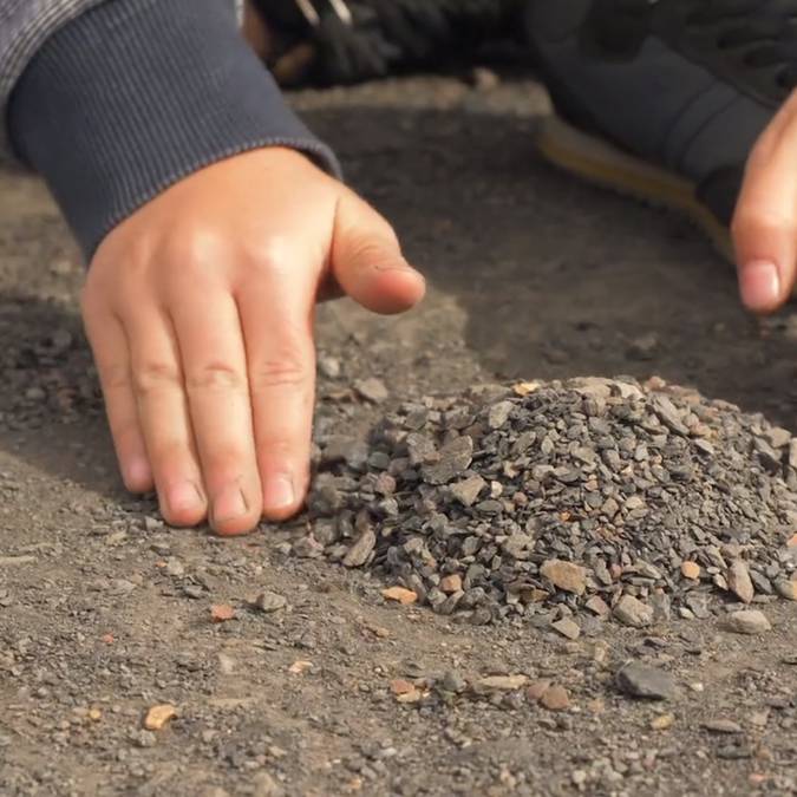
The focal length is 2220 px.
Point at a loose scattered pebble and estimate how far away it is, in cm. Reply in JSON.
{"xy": [646, 681], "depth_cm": 71.5}
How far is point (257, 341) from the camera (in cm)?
85.0
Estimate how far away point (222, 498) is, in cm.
81.2
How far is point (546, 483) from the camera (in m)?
0.782
